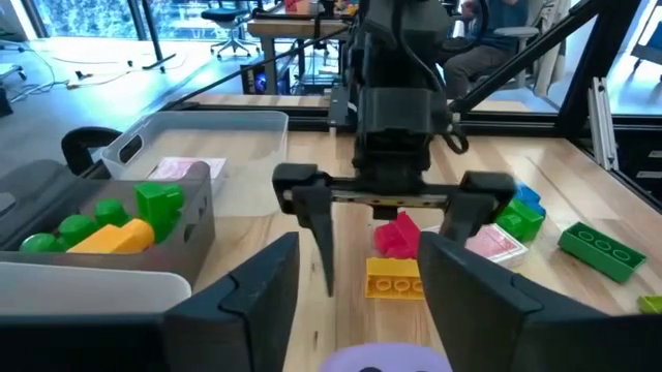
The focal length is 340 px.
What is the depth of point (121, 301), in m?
0.240
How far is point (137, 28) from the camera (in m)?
4.215
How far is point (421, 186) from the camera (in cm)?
26.3
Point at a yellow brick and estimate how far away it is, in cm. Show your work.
Position in the image: (394, 283)
Opposite edges: (394, 259), (394, 298)
Size in pixels = 298 - 259 = 39 px
Real size ≈ 3.6 cm
Distance from the camera = focal length · real size / size in pixels = 340 · 3.6 / 39 = 31.4 cm
